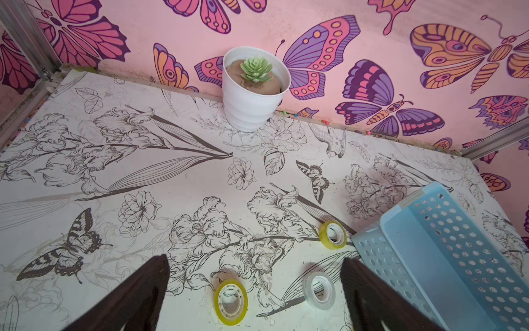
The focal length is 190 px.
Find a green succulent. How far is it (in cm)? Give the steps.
Position in the image: (256, 67)
Opposite edges: (243, 70), (271, 68)
Size in the image = √((271 - 243)² + (70 - 68)²) = 28 px
Physical size ≈ 5.2 cm
Distance = focal length × physical size / size in the image = 190 × 5.2 / 28 = 35.3 cm
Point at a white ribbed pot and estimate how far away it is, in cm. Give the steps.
Position in the image: (248, 107)
Opposite edges: (222, 89), (288, 89)
Size in the image = 288 - 222 = 66 px
Physical size ≈ 12.2 cm
Distance = focal length × physical size / size in the image = 190 × 12.2 / 66 = 35.1 cm
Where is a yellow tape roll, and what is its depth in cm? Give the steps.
Position in the image: (331, 225)
Opposite edges: (320, 239), (345, 231)
Size in the image = √((345 - 320)² + (239 - 231)²) = 26 px
Physical size ≈ 5.0 cm
Distance = focal length × physical size / size in the image = 190 × 5.0 / 26 = 36.5 cm
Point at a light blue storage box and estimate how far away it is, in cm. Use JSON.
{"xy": [427, 250], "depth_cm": 38.2}
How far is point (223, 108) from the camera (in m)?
0.431
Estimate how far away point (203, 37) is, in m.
0.365
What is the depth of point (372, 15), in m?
0.330
